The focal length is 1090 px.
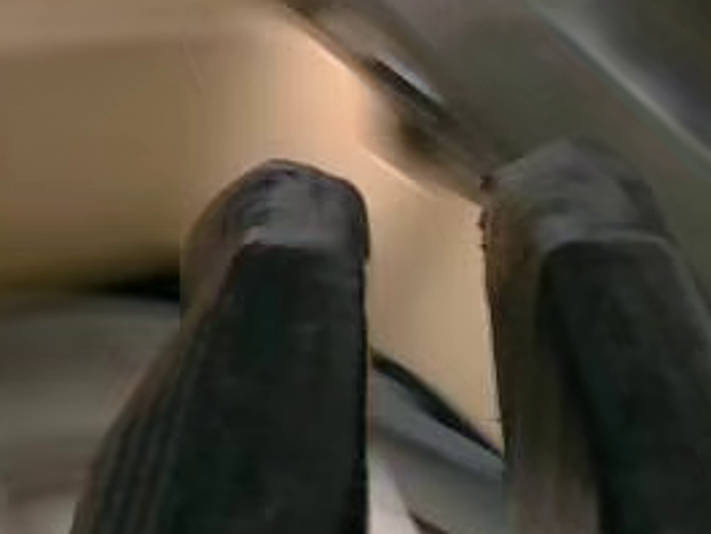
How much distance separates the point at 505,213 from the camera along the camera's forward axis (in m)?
0.088

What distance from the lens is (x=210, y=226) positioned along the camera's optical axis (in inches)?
3.58

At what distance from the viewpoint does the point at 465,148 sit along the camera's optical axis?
34.2 centimetres

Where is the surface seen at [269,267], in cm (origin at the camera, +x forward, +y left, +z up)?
(7.2, 0.6, 0.0)

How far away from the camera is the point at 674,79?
1.028ft

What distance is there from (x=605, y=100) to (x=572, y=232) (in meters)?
0.253

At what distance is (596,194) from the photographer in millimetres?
86

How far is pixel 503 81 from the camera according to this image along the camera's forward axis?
33.0 centimetres

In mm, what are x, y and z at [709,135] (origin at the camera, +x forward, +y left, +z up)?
(310, -101, 38)

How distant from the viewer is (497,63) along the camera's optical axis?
331mm

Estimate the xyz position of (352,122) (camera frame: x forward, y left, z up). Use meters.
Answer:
(0.343, 0.001, 0.046)

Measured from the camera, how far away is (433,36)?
33.9cm

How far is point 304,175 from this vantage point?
95 millimetres

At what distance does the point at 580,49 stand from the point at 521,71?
0.062 ft
